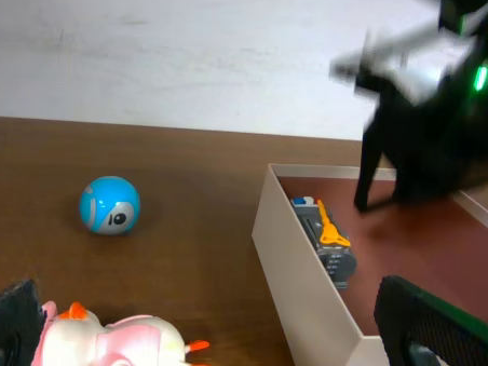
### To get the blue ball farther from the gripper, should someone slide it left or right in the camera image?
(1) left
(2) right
1

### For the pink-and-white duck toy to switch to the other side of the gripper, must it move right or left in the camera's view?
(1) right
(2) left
1

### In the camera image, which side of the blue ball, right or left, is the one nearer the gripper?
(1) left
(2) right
2

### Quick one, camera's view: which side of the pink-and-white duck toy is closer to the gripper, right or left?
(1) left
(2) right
2

